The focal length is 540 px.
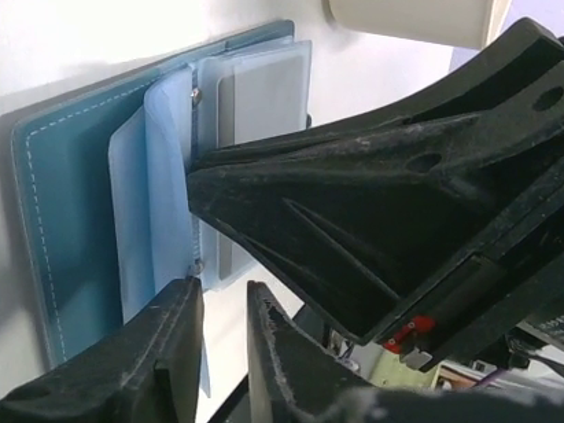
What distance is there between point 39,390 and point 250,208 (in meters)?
0.113

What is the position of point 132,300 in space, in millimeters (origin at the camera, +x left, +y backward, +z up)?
(50, -176, -30)

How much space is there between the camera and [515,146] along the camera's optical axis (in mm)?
136

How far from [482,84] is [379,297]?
0.238 feet

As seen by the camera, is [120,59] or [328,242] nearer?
[120,59]

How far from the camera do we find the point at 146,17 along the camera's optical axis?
0.518 feet

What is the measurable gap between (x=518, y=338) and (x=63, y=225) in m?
0.156

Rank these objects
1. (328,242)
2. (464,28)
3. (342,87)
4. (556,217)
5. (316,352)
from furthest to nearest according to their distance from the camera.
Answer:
(342,87)
(464,28)
(328,242)
(556,217)
(316,352)

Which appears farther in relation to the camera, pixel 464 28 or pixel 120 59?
pixel 464 28

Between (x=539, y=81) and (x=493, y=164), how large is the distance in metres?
0.024

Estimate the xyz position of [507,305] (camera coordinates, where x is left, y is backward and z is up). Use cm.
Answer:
(-6.4, -15.7, -2.7)

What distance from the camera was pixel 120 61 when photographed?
153 millimetres

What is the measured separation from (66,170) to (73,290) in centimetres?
3.8

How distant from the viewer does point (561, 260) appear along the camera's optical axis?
14.6cm

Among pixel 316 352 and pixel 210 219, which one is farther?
pixel 210 219

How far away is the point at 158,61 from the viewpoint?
169 millimetres

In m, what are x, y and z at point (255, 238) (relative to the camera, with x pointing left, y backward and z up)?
(0.009, -0.182, -0.009)

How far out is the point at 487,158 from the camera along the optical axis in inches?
5.51

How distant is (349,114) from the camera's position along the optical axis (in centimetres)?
36.3

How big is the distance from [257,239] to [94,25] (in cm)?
8.3

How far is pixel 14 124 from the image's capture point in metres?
0.125

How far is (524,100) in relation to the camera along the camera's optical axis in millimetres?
145

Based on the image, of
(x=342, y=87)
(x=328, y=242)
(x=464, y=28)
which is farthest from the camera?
(x=342, y=87)
